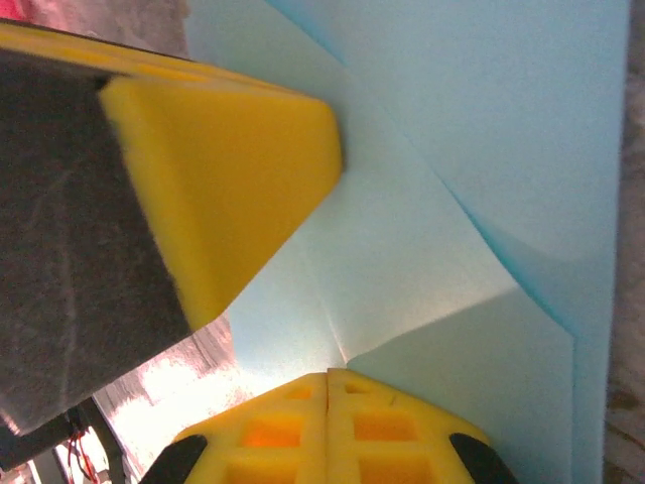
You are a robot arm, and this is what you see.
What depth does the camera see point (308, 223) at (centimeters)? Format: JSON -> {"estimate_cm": 8.6}
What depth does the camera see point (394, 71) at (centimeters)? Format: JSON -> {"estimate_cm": 6.3}
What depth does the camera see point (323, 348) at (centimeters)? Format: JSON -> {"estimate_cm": 9.4}
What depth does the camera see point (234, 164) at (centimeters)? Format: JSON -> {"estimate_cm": 5.4}
